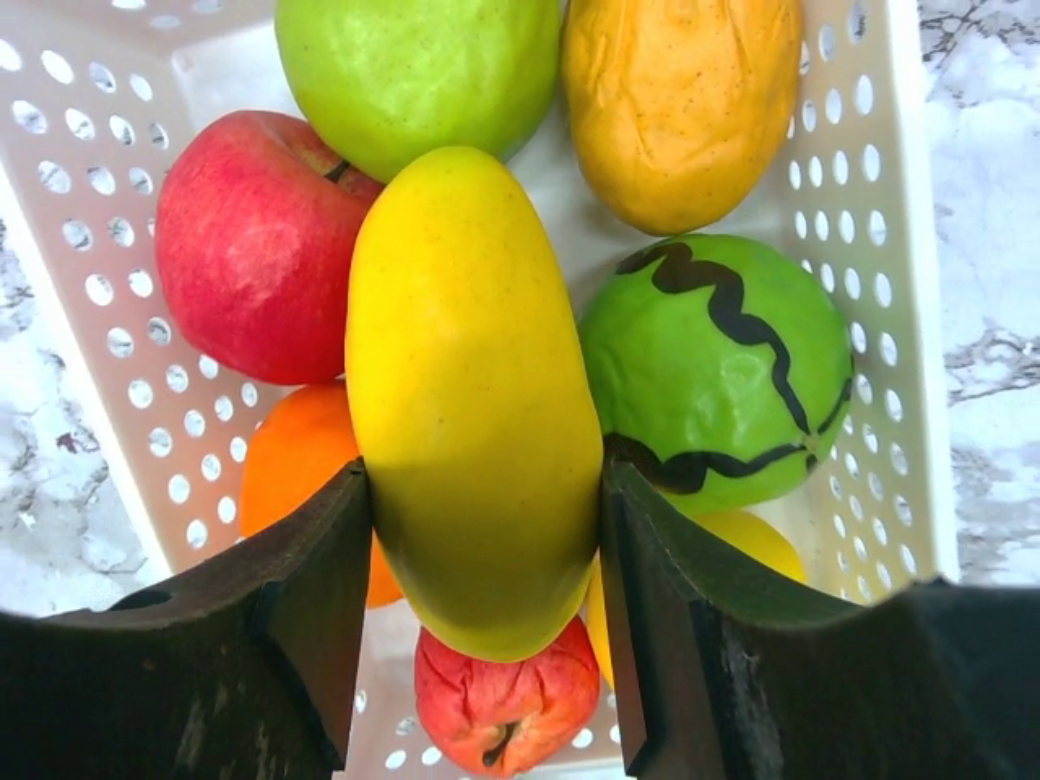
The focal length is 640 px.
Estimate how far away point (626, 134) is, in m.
0.16
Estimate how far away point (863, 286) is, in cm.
16.1
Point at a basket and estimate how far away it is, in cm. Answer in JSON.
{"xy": [109, 82], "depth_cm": 18.7}
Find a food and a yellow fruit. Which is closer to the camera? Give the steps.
Food: at (472, 402), depth ≈ 12.0 cm
Yellow fruit: at (680, 90), depth ≈ 15.3 cm
Comparison: 12.0 < 15.3
Answer: food
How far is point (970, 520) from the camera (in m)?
0.24
